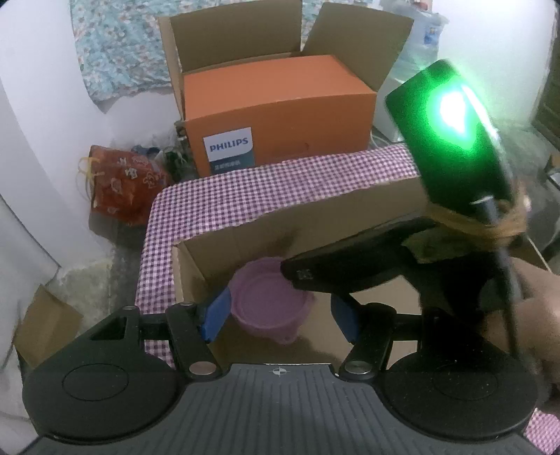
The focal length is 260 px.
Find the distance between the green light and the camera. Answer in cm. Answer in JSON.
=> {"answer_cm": 7.8}
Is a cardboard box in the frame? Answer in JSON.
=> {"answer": true}
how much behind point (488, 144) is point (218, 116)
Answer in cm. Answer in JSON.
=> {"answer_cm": 38.9}
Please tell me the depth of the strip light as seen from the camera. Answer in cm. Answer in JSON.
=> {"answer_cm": null}
